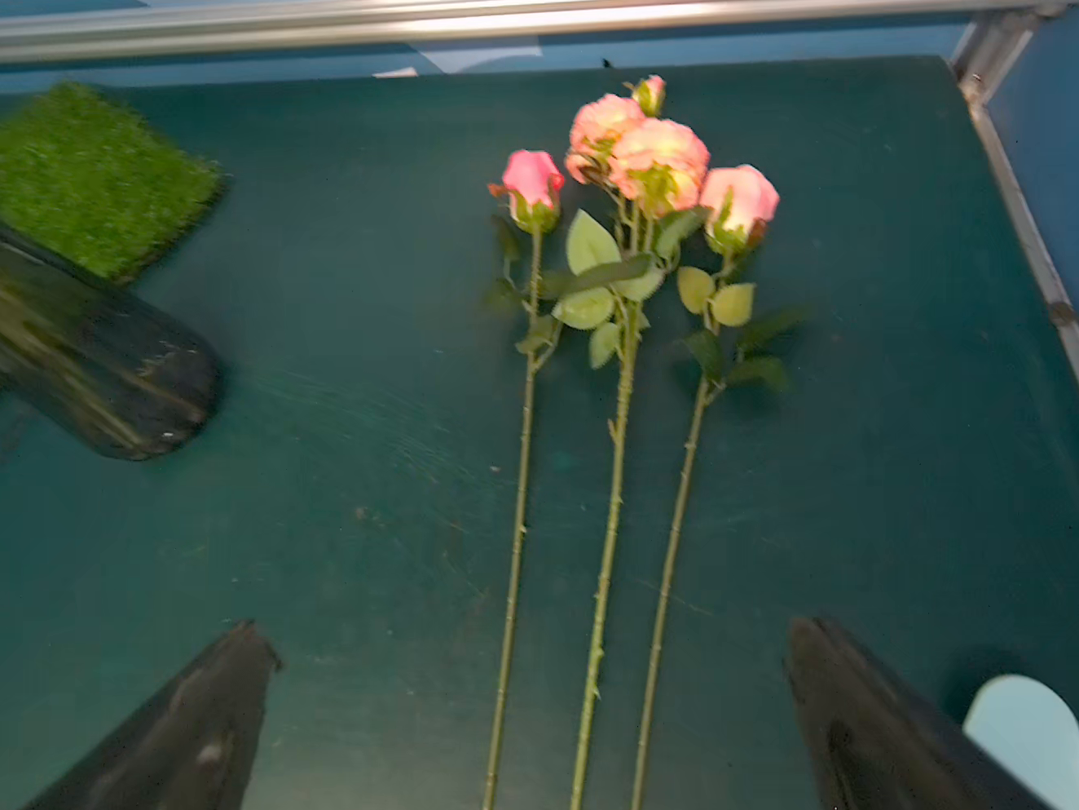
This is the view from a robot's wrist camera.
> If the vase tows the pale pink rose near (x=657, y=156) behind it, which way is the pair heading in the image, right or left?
Left
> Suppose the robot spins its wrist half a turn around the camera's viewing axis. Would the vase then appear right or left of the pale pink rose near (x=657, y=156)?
Right
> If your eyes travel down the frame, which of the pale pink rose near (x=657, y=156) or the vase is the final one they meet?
The vase
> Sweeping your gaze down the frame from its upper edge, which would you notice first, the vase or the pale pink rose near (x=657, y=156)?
The pale pink rose
